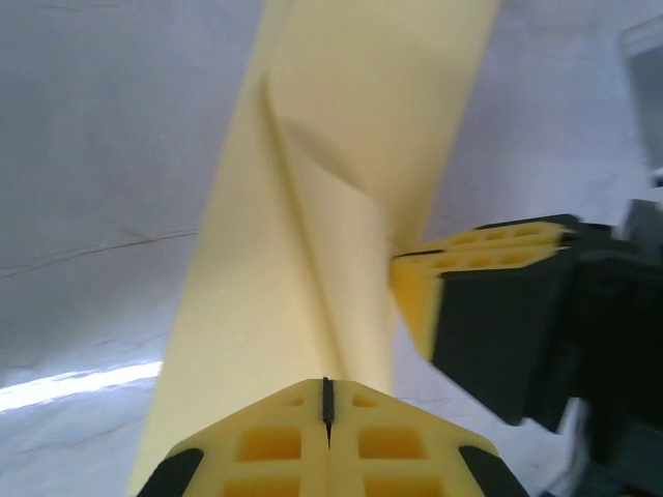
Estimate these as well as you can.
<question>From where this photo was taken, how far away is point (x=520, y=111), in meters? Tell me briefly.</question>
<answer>0.212 m or so.</answer>
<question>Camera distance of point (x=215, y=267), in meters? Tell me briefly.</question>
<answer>Approximately 0.121 m.</answer>
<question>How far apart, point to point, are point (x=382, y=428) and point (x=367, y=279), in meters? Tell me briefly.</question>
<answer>Somewhere around 0.083 m.</answer>
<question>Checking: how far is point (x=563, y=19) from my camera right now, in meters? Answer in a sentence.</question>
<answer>I'd say 0.219 m.</answer>
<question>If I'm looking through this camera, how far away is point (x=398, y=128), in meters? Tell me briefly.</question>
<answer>Roughly 0.157 m.</answer>
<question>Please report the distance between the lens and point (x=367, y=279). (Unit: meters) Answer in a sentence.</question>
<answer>Its depth is about 0.149 m.</answer>
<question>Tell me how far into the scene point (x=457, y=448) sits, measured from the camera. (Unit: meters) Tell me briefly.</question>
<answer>Somewhere near 0.061 m.</answer>
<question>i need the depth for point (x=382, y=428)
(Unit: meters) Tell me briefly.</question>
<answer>0.069 m, roughly.</answer>
